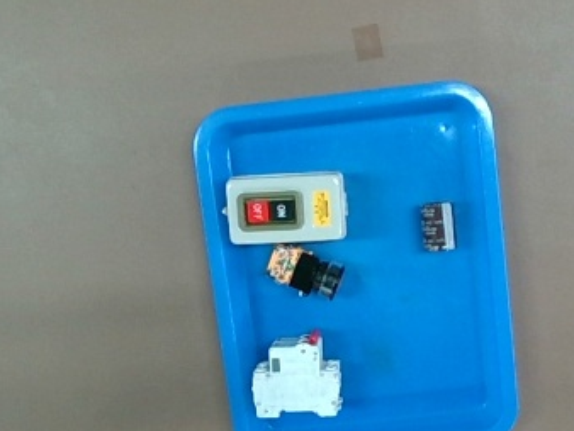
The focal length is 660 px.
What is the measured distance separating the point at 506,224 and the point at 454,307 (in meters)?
0.091

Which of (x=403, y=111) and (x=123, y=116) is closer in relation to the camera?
(x=403, y=111)

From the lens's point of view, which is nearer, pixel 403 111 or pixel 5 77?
pixel 403 111

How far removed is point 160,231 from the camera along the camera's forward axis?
633 millimetres

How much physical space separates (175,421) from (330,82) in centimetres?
35.5

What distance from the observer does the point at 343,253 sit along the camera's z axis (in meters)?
0.609

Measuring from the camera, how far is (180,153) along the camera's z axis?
624 mm

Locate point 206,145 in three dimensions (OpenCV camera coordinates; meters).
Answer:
(-0.069, -0.061, 0.593)

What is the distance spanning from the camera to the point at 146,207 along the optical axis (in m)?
0.633

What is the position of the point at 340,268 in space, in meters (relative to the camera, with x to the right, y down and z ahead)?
(0.049, 0.048, 0.587)

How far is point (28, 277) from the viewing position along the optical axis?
654 mm

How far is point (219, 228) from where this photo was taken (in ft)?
1.949

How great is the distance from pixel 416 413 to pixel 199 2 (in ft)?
1.398

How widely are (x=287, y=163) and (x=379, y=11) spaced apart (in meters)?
0.159

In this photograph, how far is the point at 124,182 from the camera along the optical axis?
634 millimetres

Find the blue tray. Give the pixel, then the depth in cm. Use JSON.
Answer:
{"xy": [484, 343], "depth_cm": 59.1}

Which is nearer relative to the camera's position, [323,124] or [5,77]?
[323,124]

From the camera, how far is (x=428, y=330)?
603 millimetres
